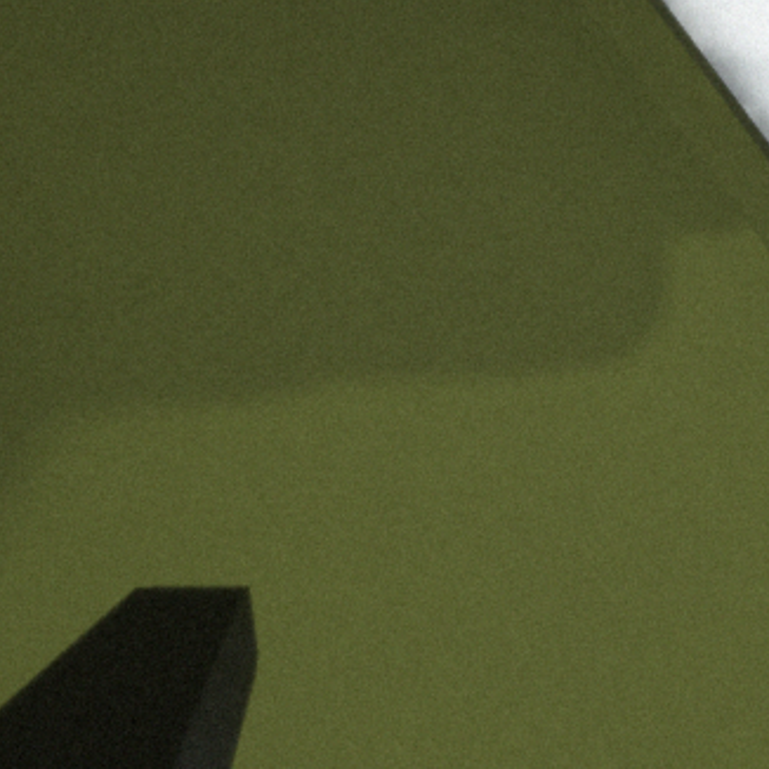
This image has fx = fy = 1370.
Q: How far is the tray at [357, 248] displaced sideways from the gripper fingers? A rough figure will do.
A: left: 37 mm
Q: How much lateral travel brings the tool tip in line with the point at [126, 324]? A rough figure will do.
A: left: 66 mm
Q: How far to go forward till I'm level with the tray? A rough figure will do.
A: 81 mm
